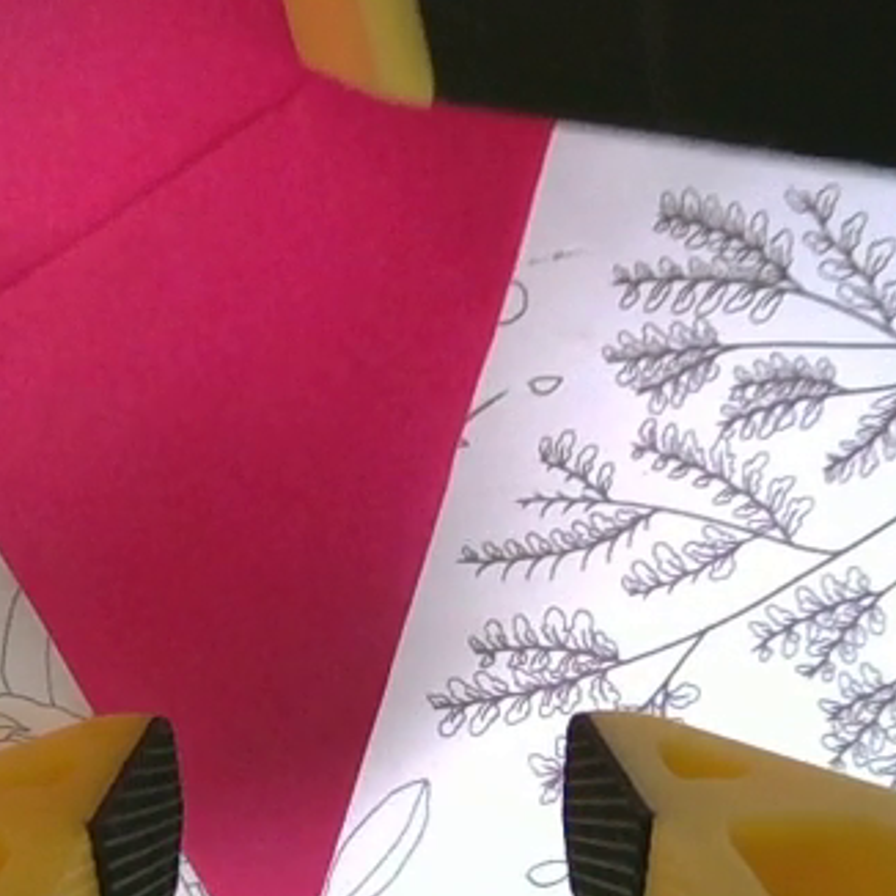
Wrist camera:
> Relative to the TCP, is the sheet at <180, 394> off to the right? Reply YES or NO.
NO.
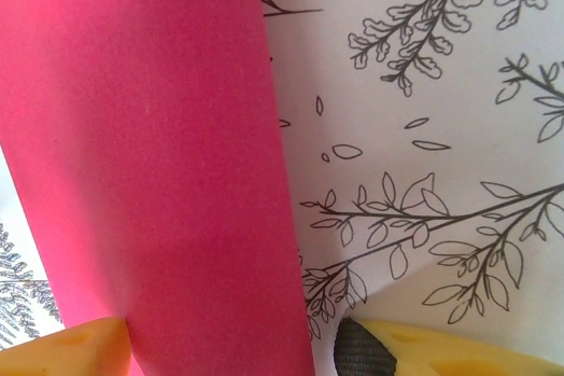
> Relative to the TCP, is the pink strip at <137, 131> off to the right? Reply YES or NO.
NO.
